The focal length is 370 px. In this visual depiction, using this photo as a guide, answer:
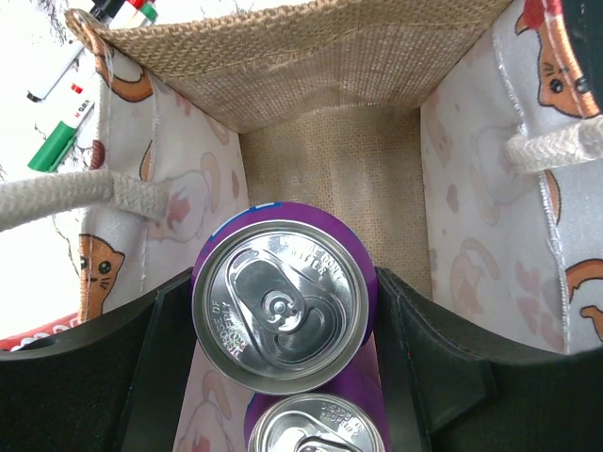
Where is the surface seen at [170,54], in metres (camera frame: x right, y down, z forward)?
(-0.041, -0.053, 0.110)

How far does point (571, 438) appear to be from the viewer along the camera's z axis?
0.042 metres

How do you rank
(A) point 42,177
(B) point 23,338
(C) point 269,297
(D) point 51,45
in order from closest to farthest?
(A) point 42,177 < (C) point 269,297 < (B) point 23,338 < (D) point 51,45

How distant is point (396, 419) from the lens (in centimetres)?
10.3

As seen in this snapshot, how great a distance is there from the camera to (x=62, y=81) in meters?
0.262

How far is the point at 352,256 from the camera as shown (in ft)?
0.367

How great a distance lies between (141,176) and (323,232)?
0.209 feet

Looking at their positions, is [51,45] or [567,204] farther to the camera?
[51,45]

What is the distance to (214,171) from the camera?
7.25 inches

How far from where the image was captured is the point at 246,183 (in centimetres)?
24.5

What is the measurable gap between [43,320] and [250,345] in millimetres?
245

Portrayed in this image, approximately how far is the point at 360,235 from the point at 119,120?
0.170 meters

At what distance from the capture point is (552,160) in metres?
0.107

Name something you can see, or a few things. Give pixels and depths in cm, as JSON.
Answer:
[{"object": "purple can", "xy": [280, 303], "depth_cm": 11.2}, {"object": "canvas bag", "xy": [320, 66], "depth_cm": 14.7}]

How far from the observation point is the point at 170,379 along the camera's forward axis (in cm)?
10.6

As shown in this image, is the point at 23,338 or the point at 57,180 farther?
the point at 23,338

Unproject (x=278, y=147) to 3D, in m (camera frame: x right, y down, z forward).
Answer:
(-0.018, -0.056, 0.248)

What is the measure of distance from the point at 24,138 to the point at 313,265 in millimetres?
272
